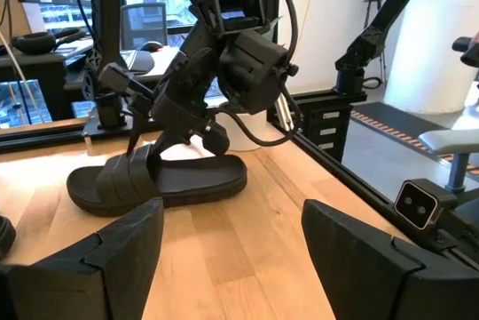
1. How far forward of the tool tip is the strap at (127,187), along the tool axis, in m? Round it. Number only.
0.25
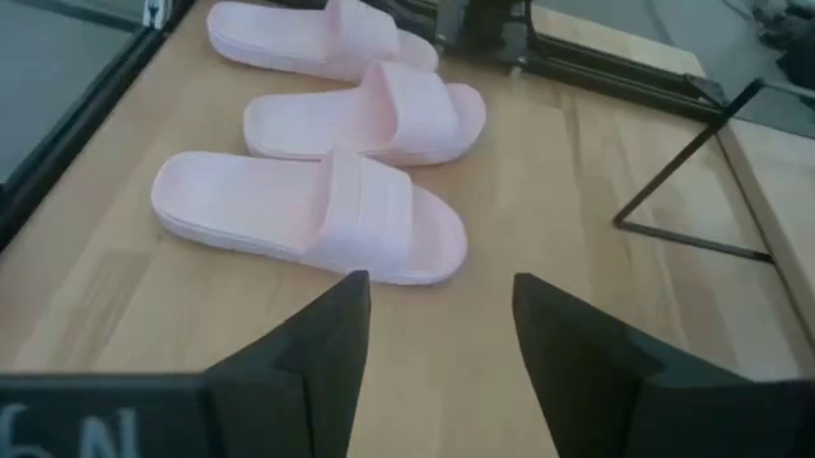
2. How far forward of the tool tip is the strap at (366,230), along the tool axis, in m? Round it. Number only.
0.19
